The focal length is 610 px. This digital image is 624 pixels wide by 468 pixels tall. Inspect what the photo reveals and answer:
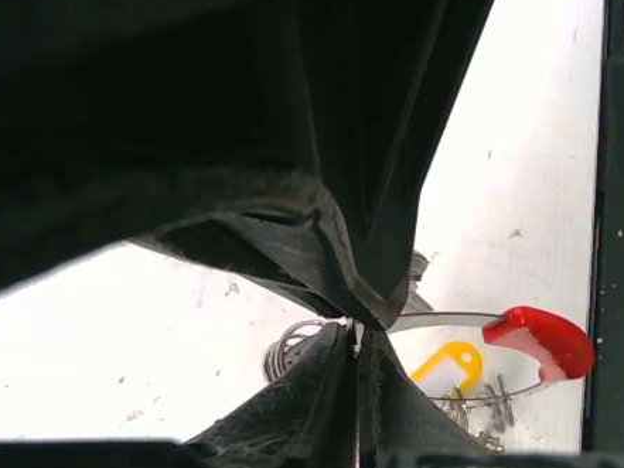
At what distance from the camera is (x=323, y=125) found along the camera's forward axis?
7.8cm

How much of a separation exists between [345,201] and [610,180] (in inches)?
10.46

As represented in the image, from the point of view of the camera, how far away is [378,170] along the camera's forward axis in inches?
3.70

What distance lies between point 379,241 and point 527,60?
29.0 cm

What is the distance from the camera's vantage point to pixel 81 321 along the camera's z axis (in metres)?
0.337

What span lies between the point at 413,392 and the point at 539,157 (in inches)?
10.29

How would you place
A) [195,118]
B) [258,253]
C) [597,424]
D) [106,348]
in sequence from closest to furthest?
[195,118] → [258,253] → [597,424] → [106,348]

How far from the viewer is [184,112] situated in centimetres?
5.1

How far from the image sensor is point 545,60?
0.350 meters

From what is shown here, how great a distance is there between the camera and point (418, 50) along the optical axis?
83 mm

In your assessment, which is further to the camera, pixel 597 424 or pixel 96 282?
pixel 96 282

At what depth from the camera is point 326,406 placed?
0.288 ft

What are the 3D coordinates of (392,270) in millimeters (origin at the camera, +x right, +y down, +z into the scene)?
(16, 7, 117)

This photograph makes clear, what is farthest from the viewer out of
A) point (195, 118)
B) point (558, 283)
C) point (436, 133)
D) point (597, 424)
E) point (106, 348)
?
point (106, 348)

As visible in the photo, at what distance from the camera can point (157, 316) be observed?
0.328m

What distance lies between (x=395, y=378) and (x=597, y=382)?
0.678ft

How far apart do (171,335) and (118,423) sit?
4.9cm

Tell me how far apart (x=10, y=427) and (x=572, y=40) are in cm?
37.3

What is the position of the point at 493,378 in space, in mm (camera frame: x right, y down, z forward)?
(85, 67, 276)

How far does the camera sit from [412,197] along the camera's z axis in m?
0.118

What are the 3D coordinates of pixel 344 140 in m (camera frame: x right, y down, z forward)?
(0.005, -0.013, 0.086)

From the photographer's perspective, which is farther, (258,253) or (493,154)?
(493,154)

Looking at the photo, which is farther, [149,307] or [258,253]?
[149,307]
